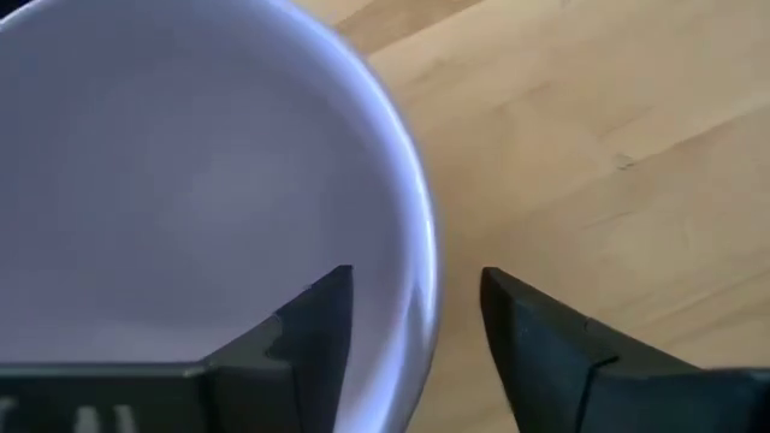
**With depth held fixed, what translation aligns the gripper with the bowl located at 181,191? Roughly is fine.**
left: 9 cm and up: 2 cm

**Robot, how far forward along the gripper's pointing direction is the bowl located at 181,191 from your fingertips? Roughly is fine.**
4 cm

